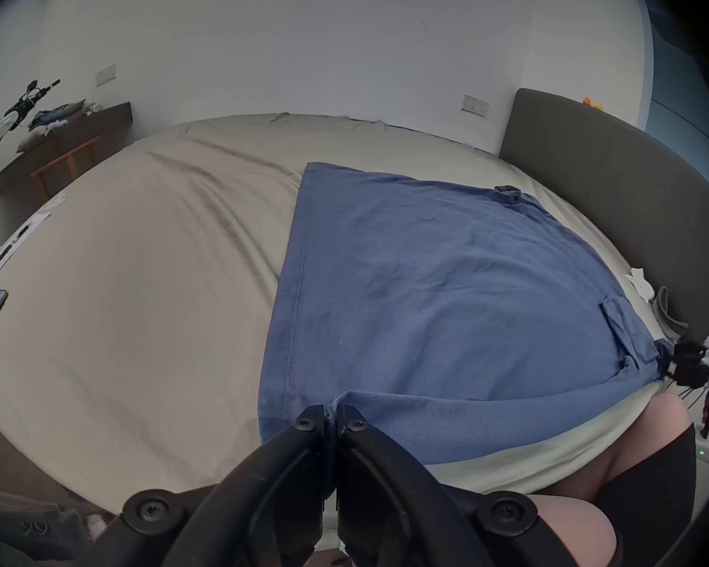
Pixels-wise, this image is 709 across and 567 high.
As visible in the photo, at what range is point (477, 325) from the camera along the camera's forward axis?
22.2 cm

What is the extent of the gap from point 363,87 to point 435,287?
51.38 inches

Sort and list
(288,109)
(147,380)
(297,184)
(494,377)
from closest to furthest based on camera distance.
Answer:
(147,380), (494,377), (297,184), (288,109)

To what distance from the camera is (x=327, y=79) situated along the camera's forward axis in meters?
1.005

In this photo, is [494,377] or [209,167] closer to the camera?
[494,377]

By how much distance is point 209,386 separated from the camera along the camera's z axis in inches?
5.78

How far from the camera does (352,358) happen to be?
180 millimetres

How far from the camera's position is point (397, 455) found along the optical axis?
0.067 meters

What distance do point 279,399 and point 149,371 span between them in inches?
4.27

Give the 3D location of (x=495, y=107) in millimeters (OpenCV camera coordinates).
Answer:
(877, -1066, 1123)

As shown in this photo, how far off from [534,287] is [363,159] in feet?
1.504

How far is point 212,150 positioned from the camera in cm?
53.2

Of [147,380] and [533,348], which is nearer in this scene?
[147,380]

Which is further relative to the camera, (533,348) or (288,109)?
(288,109)

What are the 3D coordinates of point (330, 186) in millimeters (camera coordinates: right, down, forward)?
(-37, -163, 396)

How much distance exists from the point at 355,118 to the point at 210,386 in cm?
141.4

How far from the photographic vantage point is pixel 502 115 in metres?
1.153

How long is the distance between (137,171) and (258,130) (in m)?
0.460

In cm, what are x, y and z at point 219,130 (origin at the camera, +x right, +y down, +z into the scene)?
(-49.8, -60.3, 75.4)

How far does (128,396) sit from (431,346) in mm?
247

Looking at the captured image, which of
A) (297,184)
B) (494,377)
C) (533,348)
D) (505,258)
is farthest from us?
(297,184)

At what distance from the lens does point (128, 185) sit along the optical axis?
368 millimetres

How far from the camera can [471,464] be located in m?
0.139
